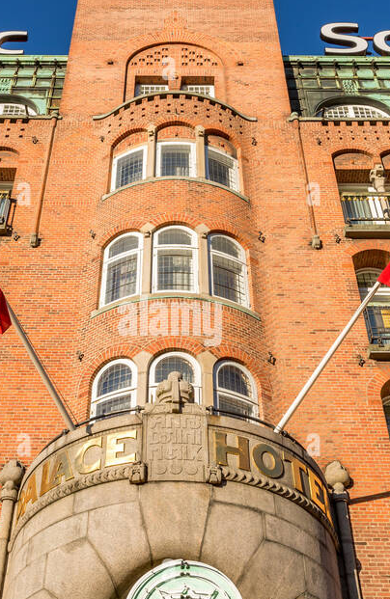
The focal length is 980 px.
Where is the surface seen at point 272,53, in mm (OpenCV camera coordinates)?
(2865, -9078, 36974)

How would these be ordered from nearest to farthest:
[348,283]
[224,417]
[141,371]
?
[224,417]
[141,371]
[348,283]

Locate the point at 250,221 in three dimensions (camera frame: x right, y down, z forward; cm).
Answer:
(165, -232, 2945)

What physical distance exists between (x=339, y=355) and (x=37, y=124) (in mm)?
14290

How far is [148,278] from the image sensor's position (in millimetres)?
25965

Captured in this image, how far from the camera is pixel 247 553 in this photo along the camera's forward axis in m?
17.1

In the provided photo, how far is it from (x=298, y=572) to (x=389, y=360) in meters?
9.32

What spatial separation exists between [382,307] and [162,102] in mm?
10370

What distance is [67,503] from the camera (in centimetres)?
1813

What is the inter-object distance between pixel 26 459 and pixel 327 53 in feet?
79.0

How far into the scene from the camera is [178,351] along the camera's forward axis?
944 inches

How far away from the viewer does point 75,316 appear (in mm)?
26439

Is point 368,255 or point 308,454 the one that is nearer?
point 308,454

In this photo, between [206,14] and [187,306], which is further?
[206,14]

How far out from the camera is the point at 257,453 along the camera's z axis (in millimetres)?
18691

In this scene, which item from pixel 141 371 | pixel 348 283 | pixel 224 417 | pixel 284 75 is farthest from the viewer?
pixel 284 75

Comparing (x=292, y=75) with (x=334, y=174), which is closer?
(x=334, y=174)

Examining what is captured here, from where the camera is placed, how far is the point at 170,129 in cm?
3162

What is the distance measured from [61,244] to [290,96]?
13.0m

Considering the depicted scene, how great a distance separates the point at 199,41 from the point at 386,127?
26.1 ft

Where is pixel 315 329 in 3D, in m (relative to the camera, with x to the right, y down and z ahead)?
(3.22, 0.81, 26.30)

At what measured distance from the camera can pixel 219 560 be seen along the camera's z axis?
16870mm

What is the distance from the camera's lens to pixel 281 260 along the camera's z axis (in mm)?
28448
